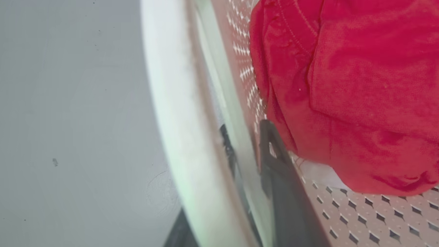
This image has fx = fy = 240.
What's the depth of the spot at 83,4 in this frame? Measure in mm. 416mm
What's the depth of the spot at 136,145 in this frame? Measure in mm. 423mm
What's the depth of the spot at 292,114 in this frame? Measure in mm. 223mm
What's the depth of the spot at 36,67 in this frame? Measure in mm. 448mm
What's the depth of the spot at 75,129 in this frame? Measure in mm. 447mm
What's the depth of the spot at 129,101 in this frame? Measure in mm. 420mm
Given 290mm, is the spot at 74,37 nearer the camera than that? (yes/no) No
